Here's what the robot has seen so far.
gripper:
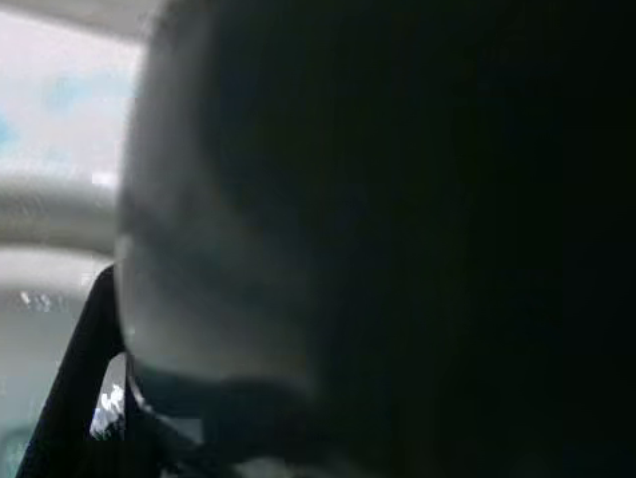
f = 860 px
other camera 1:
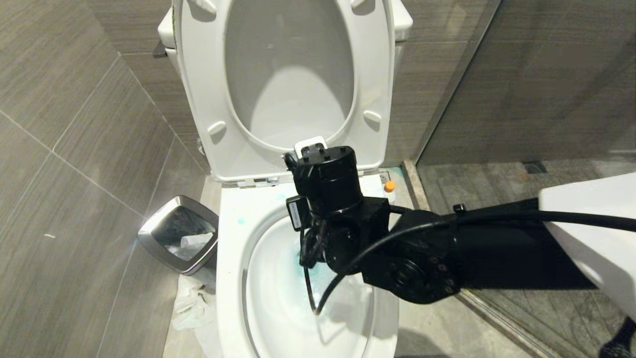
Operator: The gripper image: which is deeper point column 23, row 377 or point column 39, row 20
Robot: point column 23, row 377
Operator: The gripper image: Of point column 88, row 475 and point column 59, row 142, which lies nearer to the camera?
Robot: point column 88, row 475
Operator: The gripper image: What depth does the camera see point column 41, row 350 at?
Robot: 14.5 inches
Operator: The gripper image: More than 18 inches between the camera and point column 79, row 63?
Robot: no
